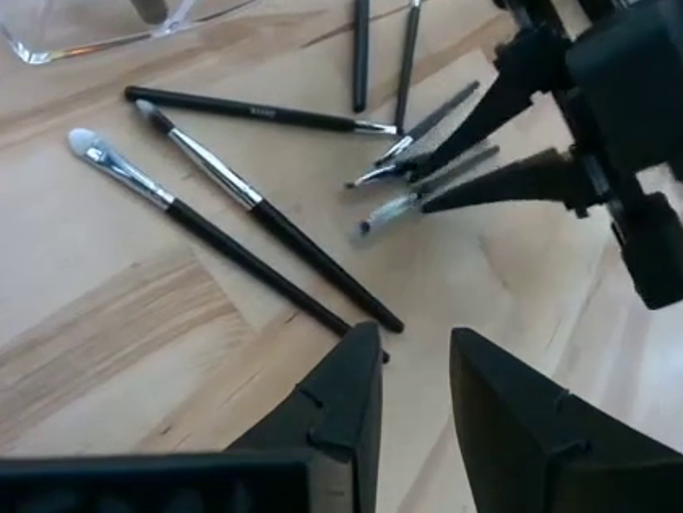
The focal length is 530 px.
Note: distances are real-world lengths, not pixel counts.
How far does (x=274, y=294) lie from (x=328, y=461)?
0.518ft

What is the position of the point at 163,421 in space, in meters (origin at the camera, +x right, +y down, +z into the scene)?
(-0.053, 0.049, 0.161)

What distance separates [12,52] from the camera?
0.562ft

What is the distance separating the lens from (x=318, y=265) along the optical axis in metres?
0.214

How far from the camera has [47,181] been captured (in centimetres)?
16.5

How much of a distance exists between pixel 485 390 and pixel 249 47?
202mm

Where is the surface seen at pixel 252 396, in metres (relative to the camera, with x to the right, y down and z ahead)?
(-0.030, 0.048, 0.180)

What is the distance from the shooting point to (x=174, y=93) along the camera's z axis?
19.9cm

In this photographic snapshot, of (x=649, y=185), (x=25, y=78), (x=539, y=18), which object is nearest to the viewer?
(x=25, y=78)

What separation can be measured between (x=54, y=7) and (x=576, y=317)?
1.027 ft

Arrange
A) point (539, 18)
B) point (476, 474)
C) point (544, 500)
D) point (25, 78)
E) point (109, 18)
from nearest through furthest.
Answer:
point (544, 500) < point (476, 474) < point (25, 78) < point (109, 18) < point (539, 18)

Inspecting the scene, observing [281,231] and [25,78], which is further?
[281,231]

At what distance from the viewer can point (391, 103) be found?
0.937 ft

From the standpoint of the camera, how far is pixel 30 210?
0.159m

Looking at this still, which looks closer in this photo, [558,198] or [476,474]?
[476,474]

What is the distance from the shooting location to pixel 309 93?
0.814 ft

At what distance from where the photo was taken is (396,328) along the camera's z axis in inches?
9.00

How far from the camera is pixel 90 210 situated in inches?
6.67

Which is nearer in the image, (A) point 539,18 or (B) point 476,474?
(B) point 476,474

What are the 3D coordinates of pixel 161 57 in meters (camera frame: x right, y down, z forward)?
(-0.069, -0.076, 0.205)

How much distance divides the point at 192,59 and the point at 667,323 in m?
0.406

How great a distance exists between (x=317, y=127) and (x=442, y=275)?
9.4cm

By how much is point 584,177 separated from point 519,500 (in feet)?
0.603
